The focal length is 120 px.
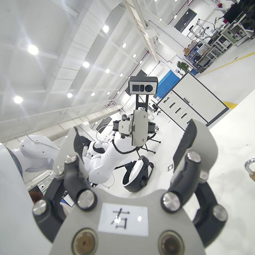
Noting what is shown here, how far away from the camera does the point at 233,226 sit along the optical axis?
0.19 meters

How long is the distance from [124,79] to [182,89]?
515.9 cm

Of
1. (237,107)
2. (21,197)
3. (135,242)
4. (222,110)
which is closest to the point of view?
(135,242)

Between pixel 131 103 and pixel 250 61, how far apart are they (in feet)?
14.35

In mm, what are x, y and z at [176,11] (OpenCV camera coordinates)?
(2473, -5805, 5127)

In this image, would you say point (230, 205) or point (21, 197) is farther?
point (21, 197)

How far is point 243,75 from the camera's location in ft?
6.83

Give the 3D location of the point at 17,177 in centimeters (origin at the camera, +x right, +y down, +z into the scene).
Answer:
(-32.7, 15.0, 31.8)

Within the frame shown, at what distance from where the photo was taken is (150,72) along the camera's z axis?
241.18 inches

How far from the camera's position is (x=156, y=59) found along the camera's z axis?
5848 millimetres

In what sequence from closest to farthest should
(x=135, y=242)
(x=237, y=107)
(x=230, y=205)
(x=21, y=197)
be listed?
(x=135, y=242)
(x=230, y=205)
(x=21, y=197)
(x=237, y=107)

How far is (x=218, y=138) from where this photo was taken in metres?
0.40

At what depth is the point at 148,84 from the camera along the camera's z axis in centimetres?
25.2

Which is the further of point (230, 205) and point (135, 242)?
point (230, 205)

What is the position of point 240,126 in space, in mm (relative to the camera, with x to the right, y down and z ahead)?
(353, -3, 344)

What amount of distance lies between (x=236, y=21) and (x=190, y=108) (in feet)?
12.55

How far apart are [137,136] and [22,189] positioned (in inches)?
14.89

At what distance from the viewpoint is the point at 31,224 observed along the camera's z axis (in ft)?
0.91

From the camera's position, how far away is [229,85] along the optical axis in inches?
92.00

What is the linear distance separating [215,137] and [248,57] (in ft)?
11.62

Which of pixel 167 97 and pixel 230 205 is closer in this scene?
pixel 230 205

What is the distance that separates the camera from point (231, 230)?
0.19m

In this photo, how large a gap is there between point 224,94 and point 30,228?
124.19 inches
